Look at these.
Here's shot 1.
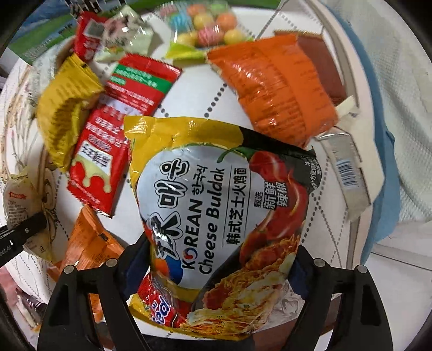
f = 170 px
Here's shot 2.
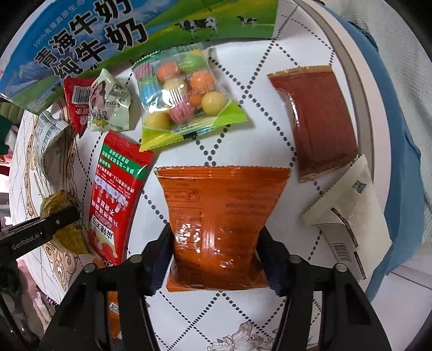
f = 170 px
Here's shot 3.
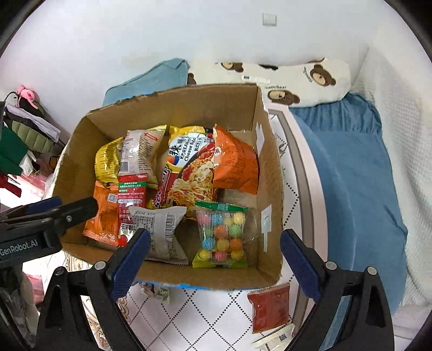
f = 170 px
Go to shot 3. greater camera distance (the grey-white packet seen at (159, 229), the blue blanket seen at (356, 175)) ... blue blanket
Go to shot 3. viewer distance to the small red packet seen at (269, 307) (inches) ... 7
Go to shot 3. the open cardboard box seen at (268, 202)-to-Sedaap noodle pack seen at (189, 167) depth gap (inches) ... 2
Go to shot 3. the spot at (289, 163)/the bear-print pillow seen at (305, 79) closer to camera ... spot at (289, 163)
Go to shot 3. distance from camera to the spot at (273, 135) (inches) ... 7
